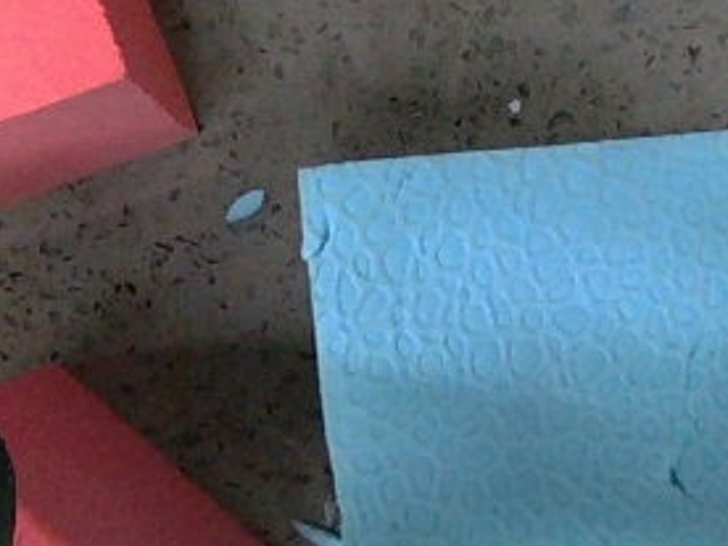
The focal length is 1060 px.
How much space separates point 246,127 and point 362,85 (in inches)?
0.86

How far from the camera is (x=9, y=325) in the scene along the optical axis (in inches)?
7.33

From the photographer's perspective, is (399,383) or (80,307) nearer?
(399,383)

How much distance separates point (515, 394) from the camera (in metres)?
0.126

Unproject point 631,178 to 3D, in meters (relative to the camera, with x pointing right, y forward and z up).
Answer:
(0.032, 0.127, 0.011)

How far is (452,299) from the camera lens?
12.6cm

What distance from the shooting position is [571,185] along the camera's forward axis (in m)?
0.127

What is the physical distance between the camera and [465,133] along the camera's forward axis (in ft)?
0.616

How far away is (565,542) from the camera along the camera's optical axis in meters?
0.126

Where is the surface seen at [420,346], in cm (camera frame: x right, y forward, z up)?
(0.7, 12.6, -0.9)

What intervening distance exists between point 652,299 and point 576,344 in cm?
1.1

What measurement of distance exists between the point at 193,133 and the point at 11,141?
50 millimetres

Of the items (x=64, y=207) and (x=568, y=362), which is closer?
(x=568, y=362)

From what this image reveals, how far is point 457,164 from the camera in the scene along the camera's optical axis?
0.127 metres

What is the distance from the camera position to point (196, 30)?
0.613 ft

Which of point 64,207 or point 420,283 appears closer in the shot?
point 420,283

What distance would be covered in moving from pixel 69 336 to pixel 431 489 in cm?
8.6

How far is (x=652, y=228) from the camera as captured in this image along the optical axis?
4.99 inches

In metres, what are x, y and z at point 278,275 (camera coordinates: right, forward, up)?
(-0.015, 0.186, -0.001)

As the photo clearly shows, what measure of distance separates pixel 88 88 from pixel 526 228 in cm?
5.6

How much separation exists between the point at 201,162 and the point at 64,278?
0.032m
